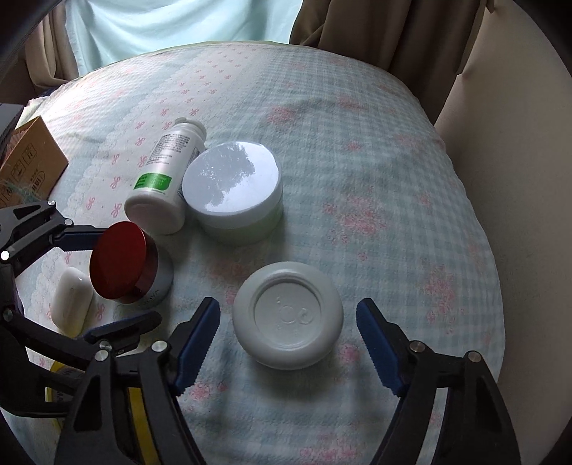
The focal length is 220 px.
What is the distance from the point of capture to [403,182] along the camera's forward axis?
19.6 centimetres

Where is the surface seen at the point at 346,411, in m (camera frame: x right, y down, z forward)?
(0.040, 0.108, 0.109)

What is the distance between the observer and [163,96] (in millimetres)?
239

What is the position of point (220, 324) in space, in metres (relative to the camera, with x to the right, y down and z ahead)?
(-0.042, 0.051, 0.131)

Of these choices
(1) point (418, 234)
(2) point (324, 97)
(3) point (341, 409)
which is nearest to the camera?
(3) point (341, 409)

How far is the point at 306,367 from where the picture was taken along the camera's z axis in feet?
0.397

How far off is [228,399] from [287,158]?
7.81 inches

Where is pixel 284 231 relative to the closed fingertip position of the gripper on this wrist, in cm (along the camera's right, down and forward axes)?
(-0.2, -4.6, 3.2)

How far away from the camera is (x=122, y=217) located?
15.5 cm

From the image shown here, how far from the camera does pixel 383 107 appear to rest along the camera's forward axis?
274mm

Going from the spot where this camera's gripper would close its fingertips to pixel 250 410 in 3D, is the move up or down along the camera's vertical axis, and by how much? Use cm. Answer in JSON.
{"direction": "down", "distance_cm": 6.5}

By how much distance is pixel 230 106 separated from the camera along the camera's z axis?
0.749ft

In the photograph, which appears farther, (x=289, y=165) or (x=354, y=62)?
(x=354, y=62)

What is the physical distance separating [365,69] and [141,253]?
1.740 feet

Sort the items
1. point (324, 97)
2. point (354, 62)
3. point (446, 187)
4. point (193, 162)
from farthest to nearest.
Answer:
1. point (354, 62)
2. point (324, 97)
3. point (446, 187)
4. point (193, 162)

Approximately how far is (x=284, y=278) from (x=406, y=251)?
11.6 cm

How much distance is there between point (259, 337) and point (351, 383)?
0.077 m

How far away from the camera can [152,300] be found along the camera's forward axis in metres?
0.123

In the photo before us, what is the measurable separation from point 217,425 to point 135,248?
4.76 inches

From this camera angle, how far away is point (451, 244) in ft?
0.569

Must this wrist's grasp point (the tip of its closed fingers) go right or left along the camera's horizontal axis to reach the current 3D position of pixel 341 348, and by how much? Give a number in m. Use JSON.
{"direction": "right", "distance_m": 0.035}

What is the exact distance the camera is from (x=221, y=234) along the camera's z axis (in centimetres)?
13.8

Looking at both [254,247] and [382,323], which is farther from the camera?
[254,247]

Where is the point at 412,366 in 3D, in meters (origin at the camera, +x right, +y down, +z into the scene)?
(0.047, 0.045, 0.063)

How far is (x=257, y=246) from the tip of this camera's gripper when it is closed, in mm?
49

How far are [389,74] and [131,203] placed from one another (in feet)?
2.015

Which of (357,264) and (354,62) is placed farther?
(354,62)
